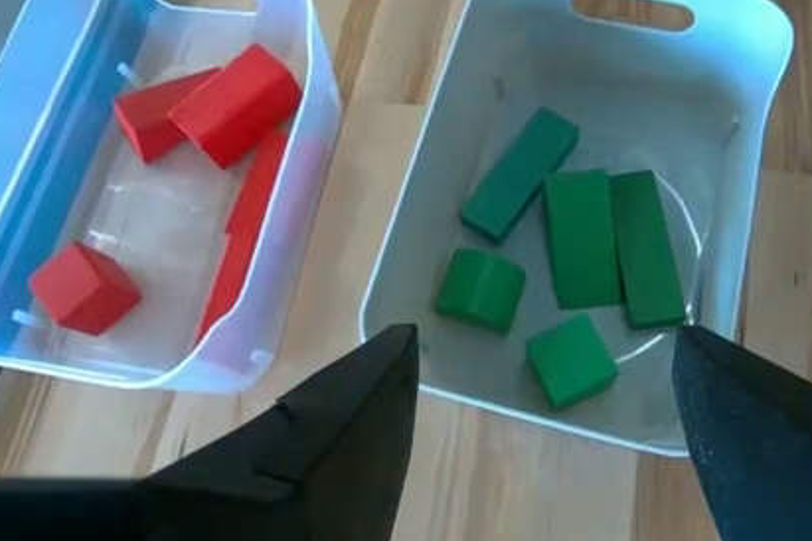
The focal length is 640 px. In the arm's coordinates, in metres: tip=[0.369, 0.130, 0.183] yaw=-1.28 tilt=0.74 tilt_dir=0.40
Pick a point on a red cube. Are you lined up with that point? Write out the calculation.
Red cube: pixel (83, 289)
Going straight down, the gripper lands at: (564, 452)
Offset right in the picture ≈ -0.221 m
Offset up in the picture ≈ 0.070 m
Picture right, in the arm's axes = (cos(yaw), sin(yaw)) = (cos(-1.28), sin(-1.28)) = (0.287, -0.958)
Picture up, in the arm's axes = (-sin(yaw), cos(yaw)) = (0.958, 0.287)
Move = offset right * picture right + offset up * picture up = -0.221 * (0.287, -0.958) + 0.070 * (0.958, 0.287) = (0.004, 0.232) m
Goal = tip + move = (0.369, 0.130) + (0.004, 0.232) = (0.373, 0.362) m
Length of the move = sqrt(0.004^2 + 0.232^2) = 0.232 m
Lined up (within 0.02 m)? 0.232 >= 0.02, so no
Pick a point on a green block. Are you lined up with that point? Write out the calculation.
Green block: pixel (544, 143)
Going straight down, the gripper lands at: (564, 452)
Offset right in the picture ≈ -0.006 m
Offset up in the picture ≈ 0.149 m
Picture right, in the arm's axes = (cos(yaw), sin(yaw)) = (cos(-1.28), sin(-1.28)) = (0.287, -0.958)
Picture up, in the arm's axes = (-sin(yaw), cos(yaw)) = (0.958, 0.287)
Move = offset right * picture right + offset up * picture up = -0.006 * (0.287, -0.958) + 0.149 * (0.958, 0.287) = (0.141, 0.049) m
Goal = tip + move = (0.369, 0.130) + (0.141, 0.049) = (0.510, 0.179) m
Length of the move = sqrt(0.141^2 + 0.049^2) = 0.149 m
Lined up (within 0.02 m)? 0.149 >= 0.02, so no
